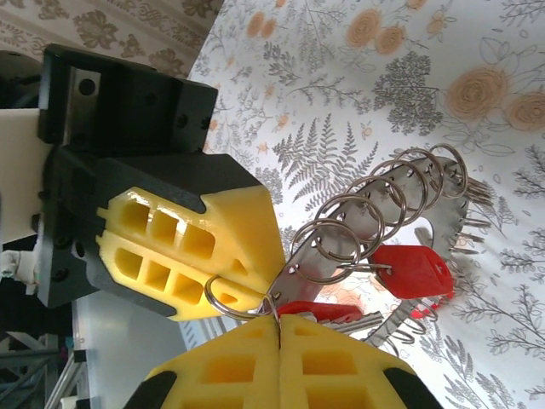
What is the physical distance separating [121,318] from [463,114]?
68.3cm

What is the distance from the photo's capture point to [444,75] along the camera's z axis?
10.57 inches

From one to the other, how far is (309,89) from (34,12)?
19.75 inches

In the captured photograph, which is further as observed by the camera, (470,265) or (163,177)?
(470,265)

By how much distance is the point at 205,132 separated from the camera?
0.161m

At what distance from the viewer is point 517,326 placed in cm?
20.5

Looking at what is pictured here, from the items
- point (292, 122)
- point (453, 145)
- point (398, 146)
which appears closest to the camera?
point (453, 145)

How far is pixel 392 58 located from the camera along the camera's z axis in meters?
0.309

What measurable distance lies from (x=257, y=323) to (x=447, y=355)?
0.206 meters

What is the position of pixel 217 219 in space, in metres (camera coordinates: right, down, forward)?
(-0.018, 0.005, 0.104)

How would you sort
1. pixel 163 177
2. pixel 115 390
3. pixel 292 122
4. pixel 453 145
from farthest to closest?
pixel 115 390
pixel 292 122
pixel 453 145
pixel 163 177

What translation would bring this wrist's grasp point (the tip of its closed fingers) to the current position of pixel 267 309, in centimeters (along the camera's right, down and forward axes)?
(-0.4, -0.2, 1.4)

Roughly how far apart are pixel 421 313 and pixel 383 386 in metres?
0.211

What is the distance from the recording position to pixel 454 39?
268 millimetres

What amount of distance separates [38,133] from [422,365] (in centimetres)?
26.9

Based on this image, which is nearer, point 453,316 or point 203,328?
point 453,316

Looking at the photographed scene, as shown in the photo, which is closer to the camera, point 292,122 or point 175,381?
point 175,381

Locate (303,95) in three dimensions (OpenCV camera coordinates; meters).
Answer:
(0.033, -0.127, 0.389)

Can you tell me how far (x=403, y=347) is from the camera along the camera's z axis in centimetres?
25.2

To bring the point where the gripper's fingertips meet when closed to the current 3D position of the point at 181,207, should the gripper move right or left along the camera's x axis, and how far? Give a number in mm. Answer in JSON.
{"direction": "left", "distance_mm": 31}

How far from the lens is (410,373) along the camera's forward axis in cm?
6.0

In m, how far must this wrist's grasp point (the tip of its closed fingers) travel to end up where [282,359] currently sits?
0.027

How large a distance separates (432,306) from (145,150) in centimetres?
22.0

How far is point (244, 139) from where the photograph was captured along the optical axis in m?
0.461

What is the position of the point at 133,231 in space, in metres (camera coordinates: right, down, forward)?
(-0.048, 0.009, 0.113)

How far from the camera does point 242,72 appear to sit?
0.500 m

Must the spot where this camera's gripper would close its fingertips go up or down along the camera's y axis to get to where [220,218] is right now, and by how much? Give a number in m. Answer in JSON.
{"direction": "up", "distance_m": 0.031}
